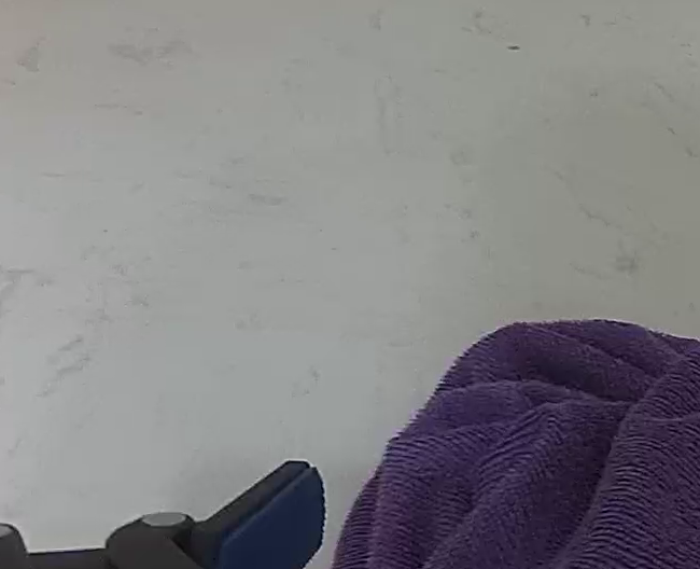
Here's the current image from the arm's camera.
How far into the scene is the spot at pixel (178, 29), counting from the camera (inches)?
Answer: 14.9 inches
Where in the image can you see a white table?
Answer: (316, 195)
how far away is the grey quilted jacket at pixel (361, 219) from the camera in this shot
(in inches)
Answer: not in frame
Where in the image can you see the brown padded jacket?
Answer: not in view
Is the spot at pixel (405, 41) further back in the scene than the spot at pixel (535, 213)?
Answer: yes
